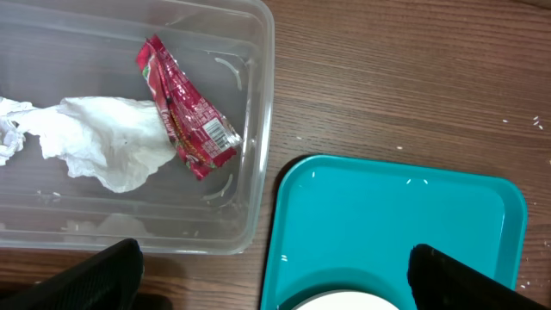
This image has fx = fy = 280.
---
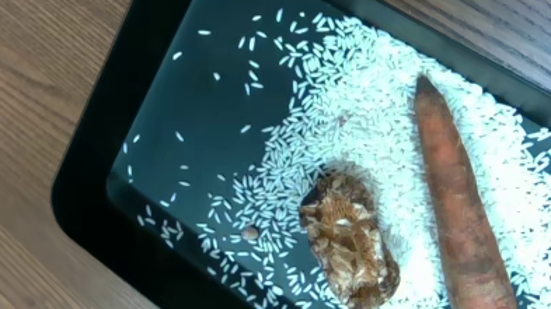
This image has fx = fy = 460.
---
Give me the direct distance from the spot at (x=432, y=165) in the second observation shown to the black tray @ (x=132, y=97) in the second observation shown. 6.3 inches
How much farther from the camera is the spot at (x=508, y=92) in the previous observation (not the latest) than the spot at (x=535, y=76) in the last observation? 4.9 inches
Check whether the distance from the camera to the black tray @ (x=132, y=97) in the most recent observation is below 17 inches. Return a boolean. true
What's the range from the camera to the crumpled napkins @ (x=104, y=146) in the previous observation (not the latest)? 9.6 inches
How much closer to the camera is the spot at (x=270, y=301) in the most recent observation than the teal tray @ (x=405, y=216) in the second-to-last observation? 2.5 inches
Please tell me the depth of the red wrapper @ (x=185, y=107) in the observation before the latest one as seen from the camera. 10.6 inches
